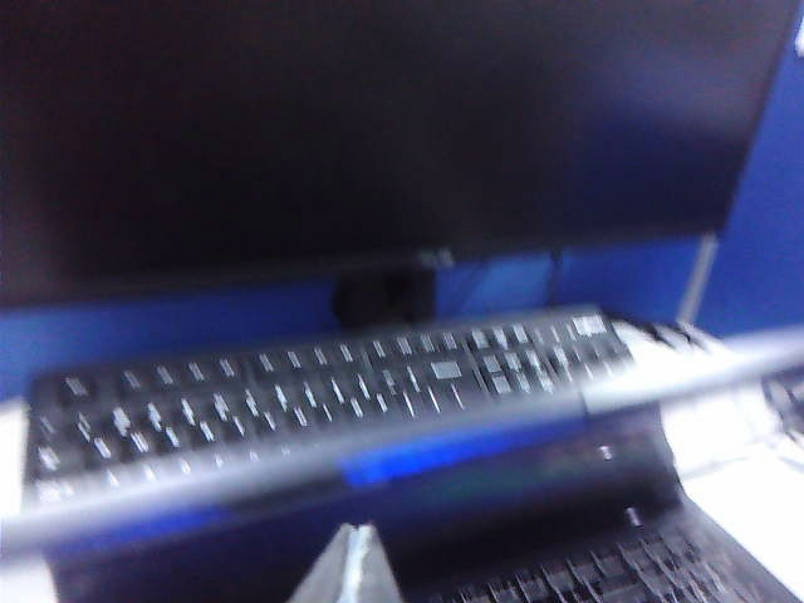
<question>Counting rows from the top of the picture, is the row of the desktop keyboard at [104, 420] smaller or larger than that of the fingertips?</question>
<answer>smaller</answer>
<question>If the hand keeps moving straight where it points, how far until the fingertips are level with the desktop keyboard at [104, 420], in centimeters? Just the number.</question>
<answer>20.3</answer>
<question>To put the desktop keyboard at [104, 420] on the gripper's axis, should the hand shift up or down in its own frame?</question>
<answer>down</answer>
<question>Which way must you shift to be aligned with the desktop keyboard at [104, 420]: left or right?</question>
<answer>left</answer>
